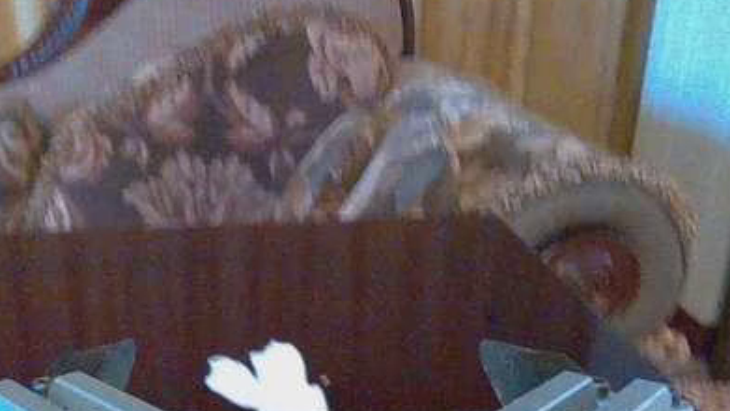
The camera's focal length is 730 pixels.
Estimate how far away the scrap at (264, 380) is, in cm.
37.9
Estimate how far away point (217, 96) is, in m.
1.460
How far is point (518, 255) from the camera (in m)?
0.535
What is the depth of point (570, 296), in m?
0.478
